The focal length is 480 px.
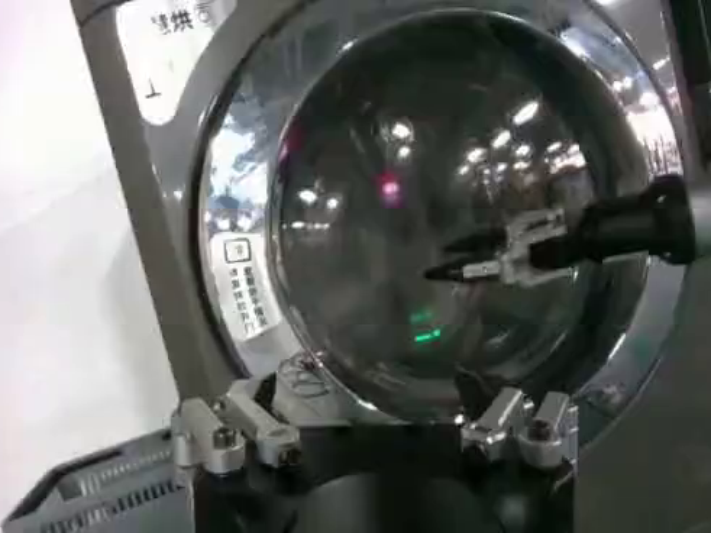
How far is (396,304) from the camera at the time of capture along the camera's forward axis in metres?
0.514

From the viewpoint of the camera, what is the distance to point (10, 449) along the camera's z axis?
1230 millimetres

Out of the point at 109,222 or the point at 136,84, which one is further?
the point at 109,222

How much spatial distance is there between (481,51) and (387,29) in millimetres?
107

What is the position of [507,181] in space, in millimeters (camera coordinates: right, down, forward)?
(167, -93, 529)

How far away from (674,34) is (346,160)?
17.31 inches

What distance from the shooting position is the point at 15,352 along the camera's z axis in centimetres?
123.3

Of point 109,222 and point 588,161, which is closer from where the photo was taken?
point 588,161

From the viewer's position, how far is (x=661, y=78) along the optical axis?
0.567 meters

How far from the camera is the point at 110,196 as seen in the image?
1.271 meters

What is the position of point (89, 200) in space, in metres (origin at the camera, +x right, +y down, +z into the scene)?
(-0.718, -0.177, 1.263)

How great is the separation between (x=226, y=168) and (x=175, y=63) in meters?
0.122

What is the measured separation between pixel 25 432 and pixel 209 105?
3.970ft

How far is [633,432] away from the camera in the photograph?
579 mm

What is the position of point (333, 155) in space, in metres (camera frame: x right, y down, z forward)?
(-0.023, -0.117, 0.504)

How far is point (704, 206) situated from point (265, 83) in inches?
14.87

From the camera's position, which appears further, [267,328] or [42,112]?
[42,112]

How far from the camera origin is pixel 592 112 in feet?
1.665

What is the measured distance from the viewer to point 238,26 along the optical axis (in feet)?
1.570

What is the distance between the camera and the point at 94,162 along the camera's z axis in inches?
49.79

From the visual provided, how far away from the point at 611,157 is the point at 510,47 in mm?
159
